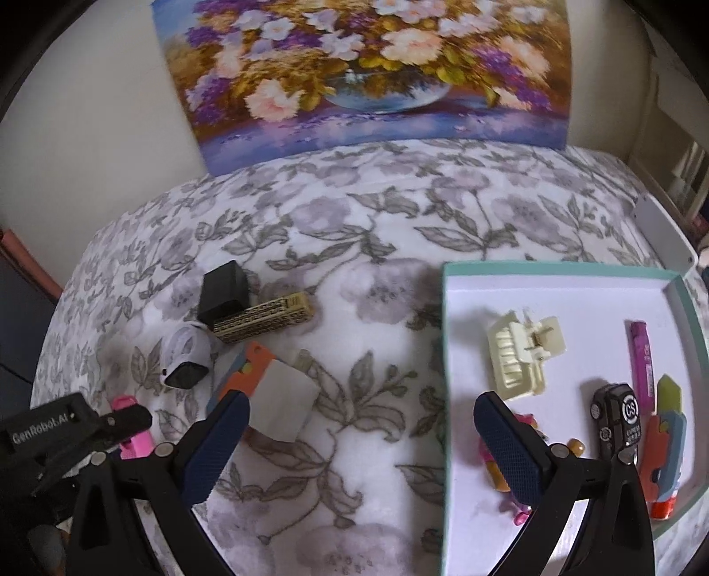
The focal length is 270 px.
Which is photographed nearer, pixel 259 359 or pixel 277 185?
pixel 259 359

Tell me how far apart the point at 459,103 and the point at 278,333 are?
0.353 meters

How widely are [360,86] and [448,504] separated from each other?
415mm

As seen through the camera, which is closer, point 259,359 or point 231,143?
point 259,359

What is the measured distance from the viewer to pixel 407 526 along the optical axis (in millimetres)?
122

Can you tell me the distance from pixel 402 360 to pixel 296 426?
3.15 inches

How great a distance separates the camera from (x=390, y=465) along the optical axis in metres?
0.143

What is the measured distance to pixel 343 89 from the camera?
26.4cm

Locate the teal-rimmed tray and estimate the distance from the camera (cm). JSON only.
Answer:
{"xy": [559, 268], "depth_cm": 15.9}

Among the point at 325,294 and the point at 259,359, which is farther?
the point at 325,294

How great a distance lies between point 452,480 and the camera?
13.0 cm

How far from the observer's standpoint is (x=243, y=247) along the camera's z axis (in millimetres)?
244

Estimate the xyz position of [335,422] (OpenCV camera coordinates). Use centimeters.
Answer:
(-1.5, 6.9, 16.2)

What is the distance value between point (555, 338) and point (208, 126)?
0.482 meters

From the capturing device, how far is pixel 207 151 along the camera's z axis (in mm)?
329

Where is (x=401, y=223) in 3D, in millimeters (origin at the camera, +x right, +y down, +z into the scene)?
(38, -80, 234)

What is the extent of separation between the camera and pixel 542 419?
0.441ft

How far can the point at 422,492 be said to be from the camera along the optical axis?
13.2cm
